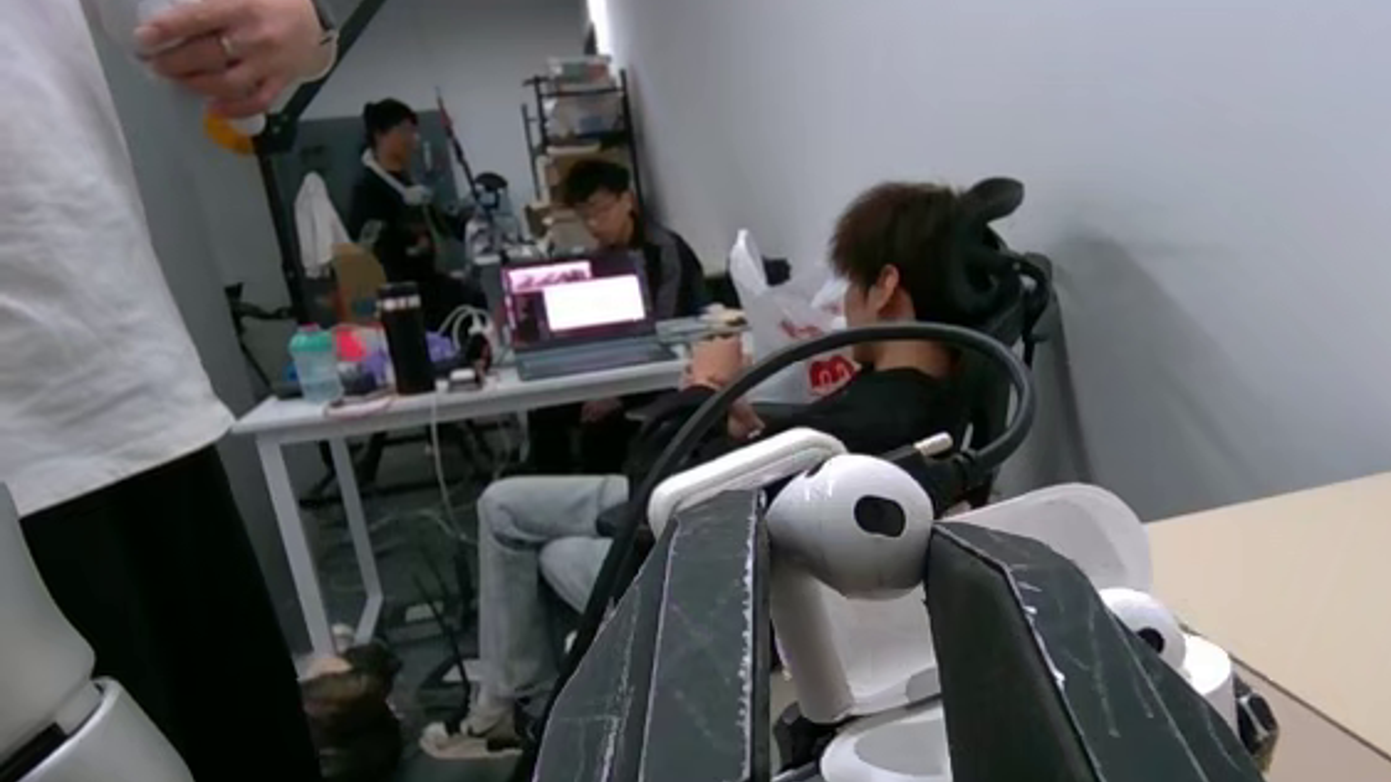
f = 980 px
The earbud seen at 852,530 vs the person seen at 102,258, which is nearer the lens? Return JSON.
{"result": "earbud"}

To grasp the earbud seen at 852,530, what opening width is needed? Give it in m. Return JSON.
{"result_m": 0.016}

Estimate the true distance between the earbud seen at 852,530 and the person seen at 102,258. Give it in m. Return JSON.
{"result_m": 0.892}

